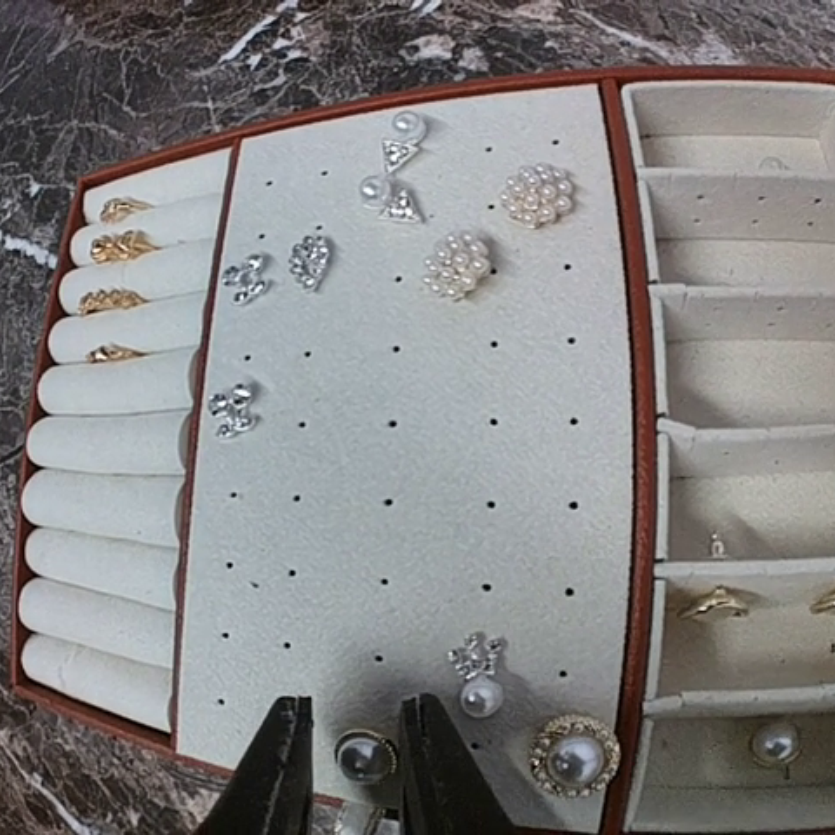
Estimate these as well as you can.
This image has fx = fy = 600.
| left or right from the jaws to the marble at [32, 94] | left |
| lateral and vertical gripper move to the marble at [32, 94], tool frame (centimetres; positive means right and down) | -16, -13 |
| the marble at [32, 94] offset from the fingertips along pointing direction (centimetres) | 22 |
